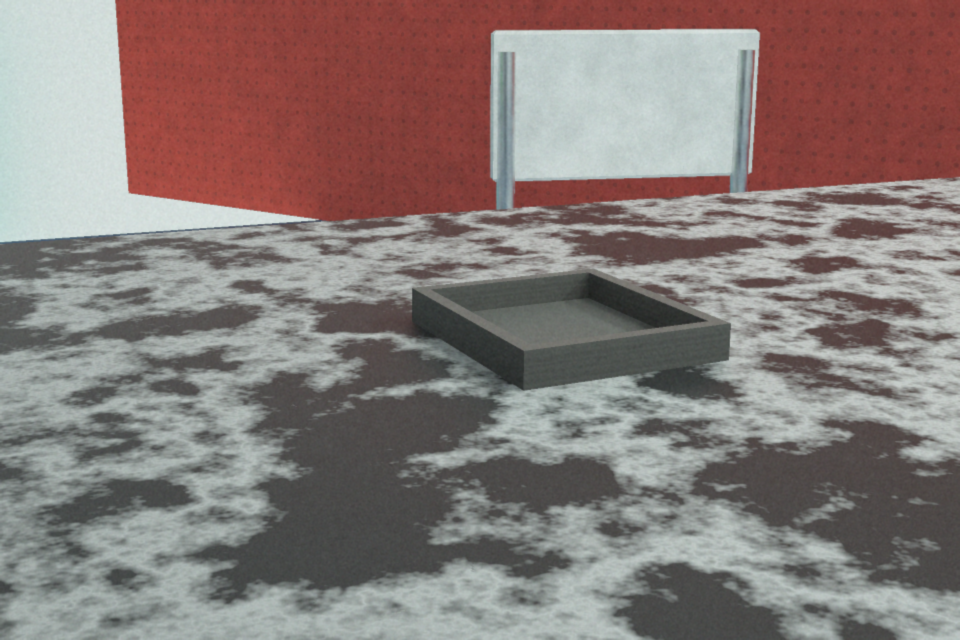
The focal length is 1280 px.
Query: The tray at x=568, y=318 vs the surface at x=466, y=28, which is nearer the lens?
A) the tray at x=568, y=318
B) the surface at x=466, y=28
Result: A
Query: The surface at x=593, y=187 vs the surface at x=241, y=165, which is nearer the lens?
A) the surface at x=593, y=187
B) the surface at x=241, y=165
Result: A
Query: The surface at x=493, y=85 vs the surface at x=595, y=370, which is nearer the lens?
A) the surface at x=493, y=85
B) the surface at x=595, y=370
Result: B
Query: The surface at x=455, y=320 vs the surface at x=371, y=201, which is nearer the lens?
A) the surface at x=371, y=201
B) the surface at x=455, y=320
Result: B
Query: Distance between the tray at x=568, y=318 and the surface at x=466, y=28 please
A) 18.8 meters
B) 8.7 meters
C) 4.1 meters
Result: C
